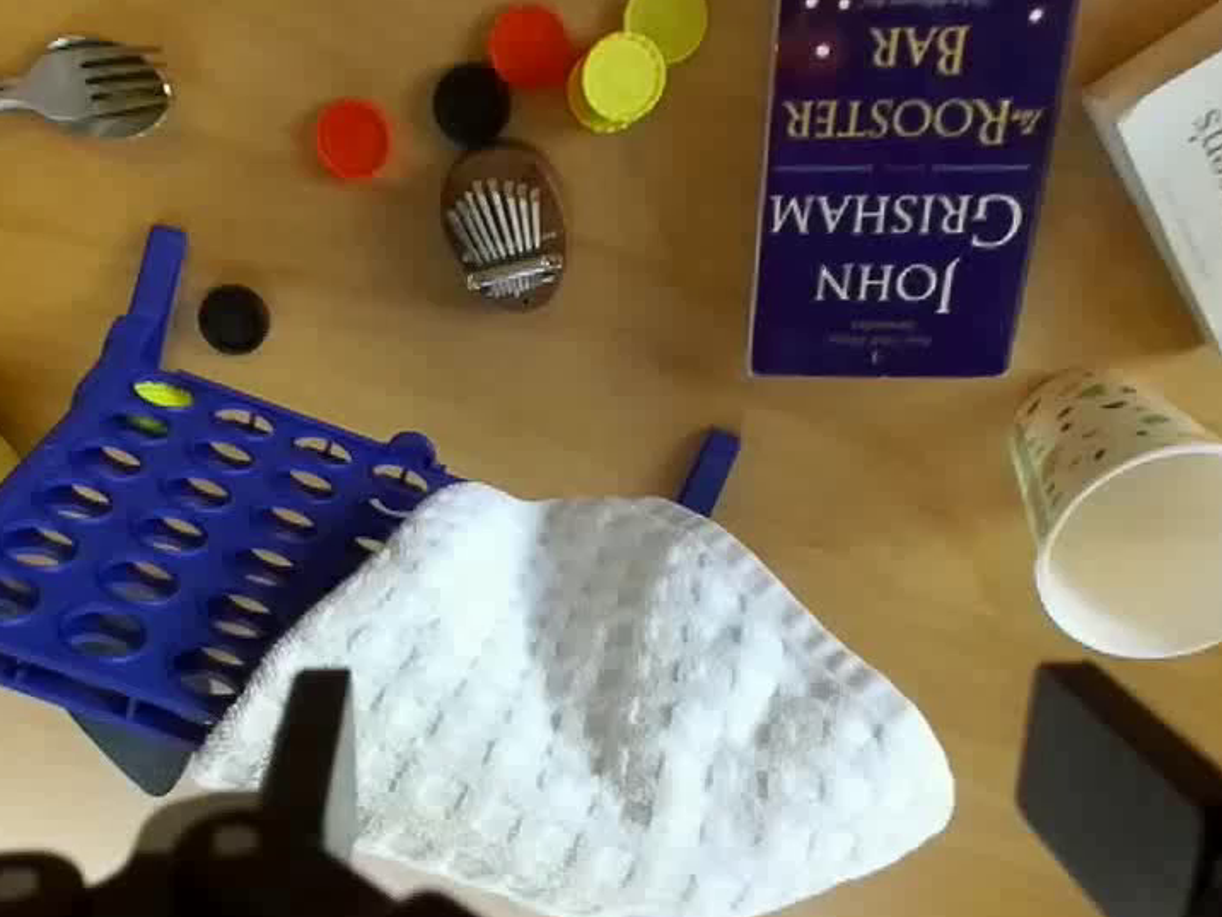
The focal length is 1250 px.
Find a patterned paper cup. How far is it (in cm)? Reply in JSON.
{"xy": [1163, 531], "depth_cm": 49.6}
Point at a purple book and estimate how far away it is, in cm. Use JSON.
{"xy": [896, 156], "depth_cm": 48.7}
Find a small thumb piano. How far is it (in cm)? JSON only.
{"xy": [500, 226], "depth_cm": 51.9}
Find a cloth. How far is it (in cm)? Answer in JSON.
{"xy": [623, 719], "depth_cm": 41.8}
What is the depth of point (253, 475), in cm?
49.3
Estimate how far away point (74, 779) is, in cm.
73.0
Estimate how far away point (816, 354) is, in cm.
53.2
